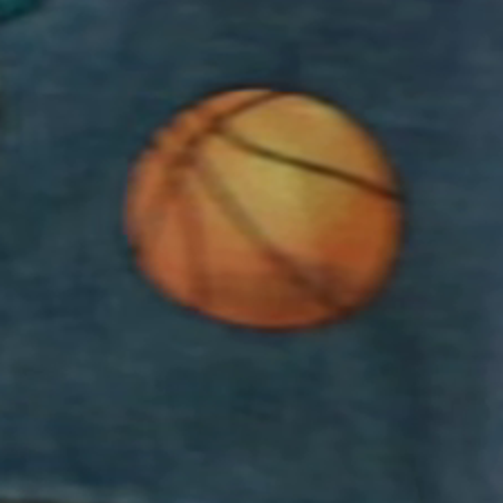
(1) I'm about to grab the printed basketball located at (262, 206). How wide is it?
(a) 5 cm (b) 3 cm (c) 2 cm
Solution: b
